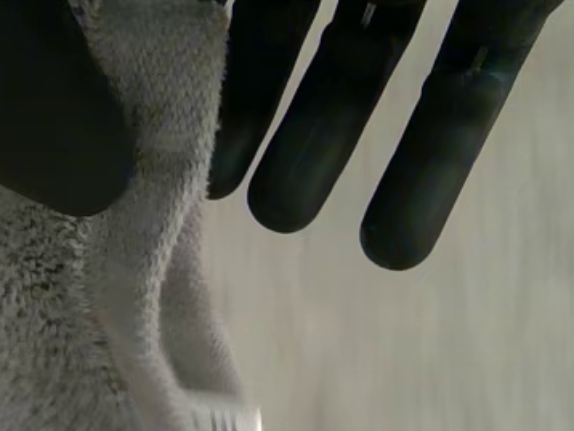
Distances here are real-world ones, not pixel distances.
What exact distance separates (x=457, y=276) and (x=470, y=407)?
11.6 centimetres

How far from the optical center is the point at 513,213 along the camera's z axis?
592 millimetres

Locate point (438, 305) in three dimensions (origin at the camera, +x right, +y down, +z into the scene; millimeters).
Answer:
(135, 82, 588)

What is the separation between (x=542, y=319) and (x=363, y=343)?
15.3 centimetres

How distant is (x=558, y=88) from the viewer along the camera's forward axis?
0.606 metres

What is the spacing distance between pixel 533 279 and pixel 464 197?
0.304 feet

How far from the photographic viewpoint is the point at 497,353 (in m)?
0.572

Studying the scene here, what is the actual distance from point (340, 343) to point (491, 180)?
0.202 meters

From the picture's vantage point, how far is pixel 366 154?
625mm

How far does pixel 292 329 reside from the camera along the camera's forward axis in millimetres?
605

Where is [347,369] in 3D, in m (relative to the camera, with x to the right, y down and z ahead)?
(0.055, 0.143, 0.590)

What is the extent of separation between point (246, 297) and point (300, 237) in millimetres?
79

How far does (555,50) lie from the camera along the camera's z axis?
613mm

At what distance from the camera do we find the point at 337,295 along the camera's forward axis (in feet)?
1.981

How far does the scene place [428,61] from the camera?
2.076 feet

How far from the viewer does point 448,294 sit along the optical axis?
1.930ft

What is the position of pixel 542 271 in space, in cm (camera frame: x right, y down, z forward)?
(22.1, 5.0, 57.9)

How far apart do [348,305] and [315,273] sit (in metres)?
0.044
